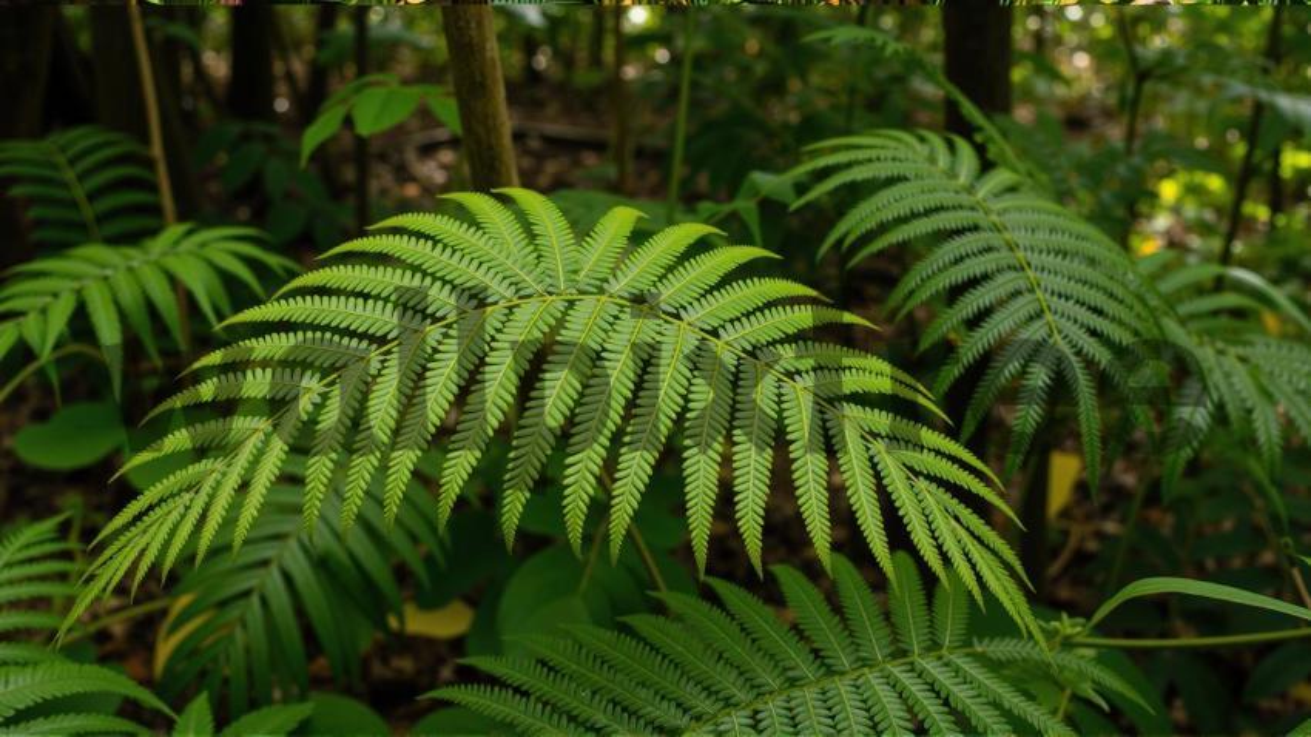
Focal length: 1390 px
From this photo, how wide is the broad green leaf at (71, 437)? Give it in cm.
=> 5.6 cm
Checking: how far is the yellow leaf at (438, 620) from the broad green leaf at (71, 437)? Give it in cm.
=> 39.5 cm
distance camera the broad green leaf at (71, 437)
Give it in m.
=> 1.236 m
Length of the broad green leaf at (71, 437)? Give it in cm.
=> 10.0 cm
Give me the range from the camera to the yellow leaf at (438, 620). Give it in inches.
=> 55.3 in
